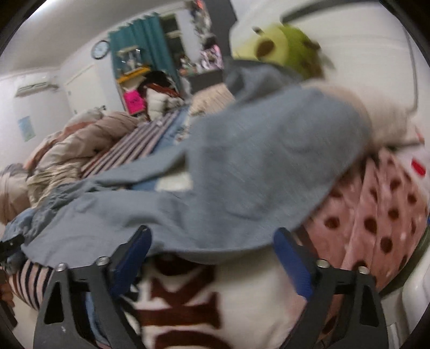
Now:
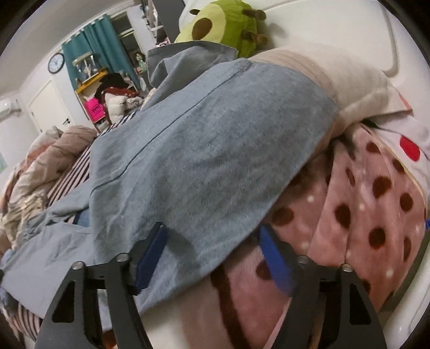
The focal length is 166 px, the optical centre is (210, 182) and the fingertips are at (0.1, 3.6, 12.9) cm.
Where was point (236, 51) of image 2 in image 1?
[302, 77]
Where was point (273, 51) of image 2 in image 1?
[332, 85]
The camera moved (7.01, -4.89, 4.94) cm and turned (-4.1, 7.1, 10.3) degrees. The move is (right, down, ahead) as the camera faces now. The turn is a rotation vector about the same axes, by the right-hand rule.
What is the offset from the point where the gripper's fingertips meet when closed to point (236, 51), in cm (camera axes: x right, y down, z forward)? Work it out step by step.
Match in image 1: (302, 77)
Lens distortion: too large to triangulate
Depth by eye ≈ 20.4 cm
Right of the camera ≈ 4.2 cm
Down from the camera ≈ -21.2 cm
Offset = (right, down, depth) − fingertips = (4.2, -21.2, 20.4) − (0.1, 3.6, 12.9) = (4.1, -24.8, 7.5) cm
Between the fingers? no
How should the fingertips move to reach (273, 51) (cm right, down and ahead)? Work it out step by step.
Match in image 1: (332, 85)
Lens distortion: too large to triangulate
Depth by eye ≈ 14.4 cm
Right of the camera ≈ 7.6 cm
Down from the camera ≈ -15.9 cm
Offset = (right, down, depth) − fingertips = (7.6, -15.9, 14.4) − (0.1, 3.6, 12.9) = (7.5, -19.5, 1.5) cm
Between the fingers? no
